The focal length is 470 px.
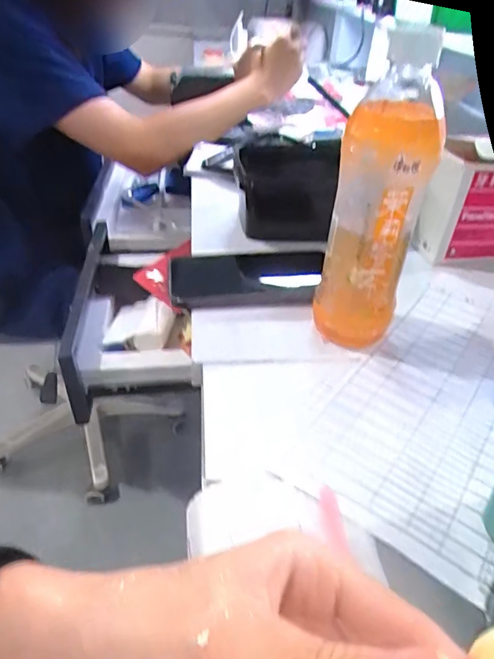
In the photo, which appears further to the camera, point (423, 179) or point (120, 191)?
point (120, 191)

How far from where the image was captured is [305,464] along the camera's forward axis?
11.37 inches

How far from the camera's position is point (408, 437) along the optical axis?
311mm

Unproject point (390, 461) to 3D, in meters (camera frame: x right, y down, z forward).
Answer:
(0.089, 0.082, 0.292)

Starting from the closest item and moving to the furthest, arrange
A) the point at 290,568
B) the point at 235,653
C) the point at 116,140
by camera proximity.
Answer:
the point at 235,653, the point at 290,568, the point at 116,140

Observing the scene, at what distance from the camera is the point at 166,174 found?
99.3 cm

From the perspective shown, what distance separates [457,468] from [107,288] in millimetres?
530

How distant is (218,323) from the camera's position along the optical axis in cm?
40.3

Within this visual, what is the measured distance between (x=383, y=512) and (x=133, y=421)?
1188 mm

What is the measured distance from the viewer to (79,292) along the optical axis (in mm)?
605

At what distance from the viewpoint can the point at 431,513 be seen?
265 mm

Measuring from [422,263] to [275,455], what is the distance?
1.016 feet

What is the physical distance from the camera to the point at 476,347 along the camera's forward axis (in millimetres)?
398

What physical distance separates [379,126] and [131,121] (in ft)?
1.678

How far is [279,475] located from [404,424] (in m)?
0.097

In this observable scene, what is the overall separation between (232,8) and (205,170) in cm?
215.7

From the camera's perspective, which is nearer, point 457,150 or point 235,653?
point 235,653

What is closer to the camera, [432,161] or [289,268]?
[432,161]

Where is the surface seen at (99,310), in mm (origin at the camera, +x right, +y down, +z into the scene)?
(-200, -26, 640)

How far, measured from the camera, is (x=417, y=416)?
32.8 cm

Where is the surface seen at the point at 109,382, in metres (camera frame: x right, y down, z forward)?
(-0.162, 0.062, 0.553)

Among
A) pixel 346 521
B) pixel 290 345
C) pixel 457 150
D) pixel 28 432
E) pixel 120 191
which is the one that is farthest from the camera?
pixel 28 432

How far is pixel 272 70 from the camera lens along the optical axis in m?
0.810
